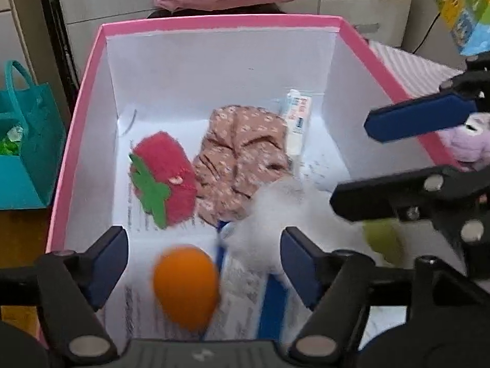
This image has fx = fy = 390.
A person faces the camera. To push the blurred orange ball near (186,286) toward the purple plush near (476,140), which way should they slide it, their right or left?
Left.
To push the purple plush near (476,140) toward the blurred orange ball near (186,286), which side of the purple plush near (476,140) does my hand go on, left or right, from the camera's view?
Right.
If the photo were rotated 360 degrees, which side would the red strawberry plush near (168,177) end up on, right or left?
Left.
